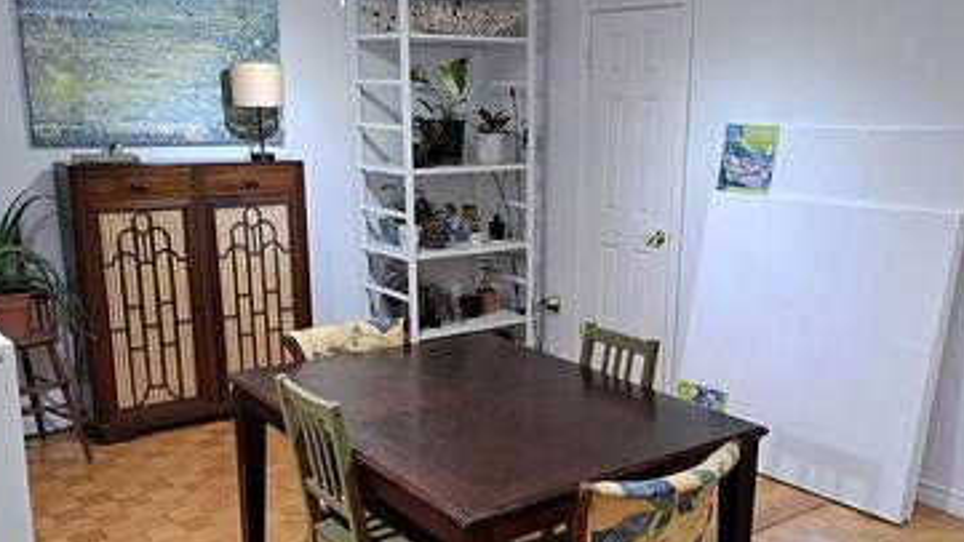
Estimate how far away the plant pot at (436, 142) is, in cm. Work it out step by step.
Endpoints: (414, 142), (465, 142)
Actual size ~ 26.2 cm
Size in pixels = 465 - 414 = 51 px
Focal length ~ 950 px
Distance = focal length * actual size / size in pixels = 950 * 26.2 / 51 = 488.0 cm
